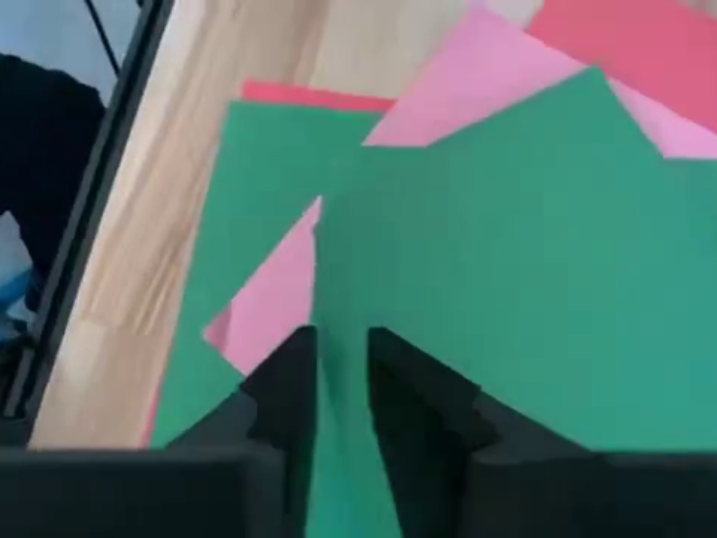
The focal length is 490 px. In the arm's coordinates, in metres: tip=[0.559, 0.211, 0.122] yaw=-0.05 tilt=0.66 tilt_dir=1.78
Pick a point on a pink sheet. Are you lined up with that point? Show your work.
Pink sheet: pixel (698, 62)
Spot straight below the gripper: (376, 381)
Error right in the image ≈ 0.166 m
Error up in the image ≈ 0.153 m
Image right, in the arm's axes = (cos(yaw), sin(yaw)) = (cos(-0.05), sin(-0.05)) = (0.999, -0.050)
Image up, in the arm's axes = (-sin(yaw), cos(yaw)) = (0.050, 0.999)
Move = error right × image right + error up × image up = 0.166 × (0.999, -0.050) + 0.153 × (0.050, 0.999) = (0.173, 0.145) m
New position = tip + move = (0.559, 0.211) + (0.173, 0.145) = (0.732, 0.356) m
Length of the move = √(0.173² + 0.145²) = 0.226 m
Lined up (within 0.02 m)? 0.226 ≥ 0.02, so no
